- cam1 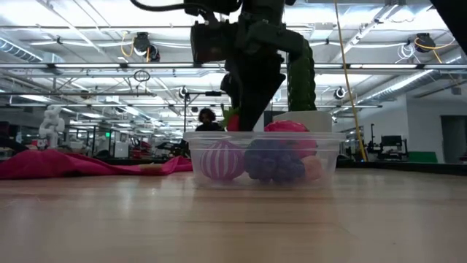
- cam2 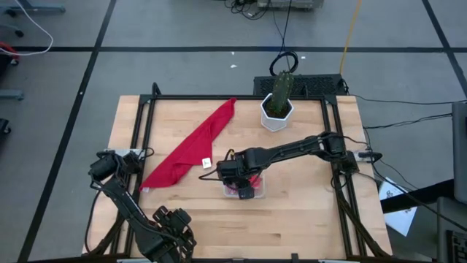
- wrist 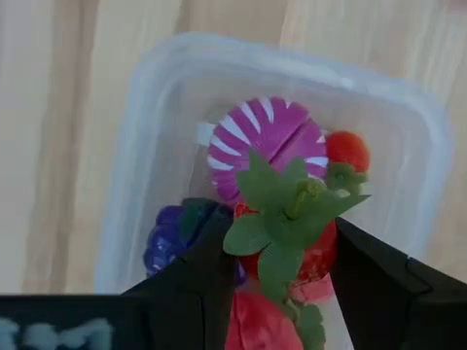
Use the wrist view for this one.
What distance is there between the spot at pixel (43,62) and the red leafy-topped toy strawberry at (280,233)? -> That's roughly 16.0 cm.
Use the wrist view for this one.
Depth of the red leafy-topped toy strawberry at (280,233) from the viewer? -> It's 8.1 cm away.
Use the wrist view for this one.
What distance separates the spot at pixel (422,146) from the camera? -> The spot at pixel (422,146) sits about 16.4 cm away.
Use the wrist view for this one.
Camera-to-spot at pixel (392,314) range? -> I'd estimate 6.1 cm.
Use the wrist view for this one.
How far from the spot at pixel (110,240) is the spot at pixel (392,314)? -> Approximately 15.7 cm.
